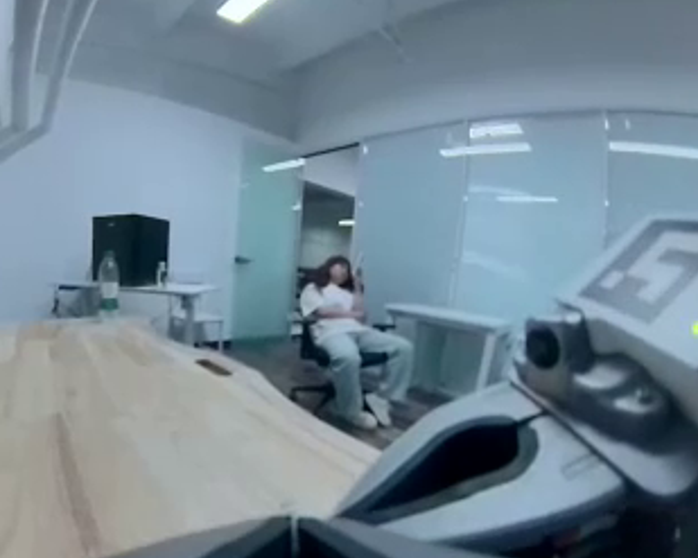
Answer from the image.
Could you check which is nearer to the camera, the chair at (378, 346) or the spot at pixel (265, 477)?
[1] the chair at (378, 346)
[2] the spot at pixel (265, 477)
2
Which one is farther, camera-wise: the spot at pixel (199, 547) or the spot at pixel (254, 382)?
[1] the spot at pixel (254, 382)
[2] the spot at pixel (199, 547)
1
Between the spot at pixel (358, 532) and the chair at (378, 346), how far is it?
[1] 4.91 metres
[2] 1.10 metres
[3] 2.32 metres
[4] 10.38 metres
3
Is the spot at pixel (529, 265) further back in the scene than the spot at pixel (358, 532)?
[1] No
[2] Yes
2
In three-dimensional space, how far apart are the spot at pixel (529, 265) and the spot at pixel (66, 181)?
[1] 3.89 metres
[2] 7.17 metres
1
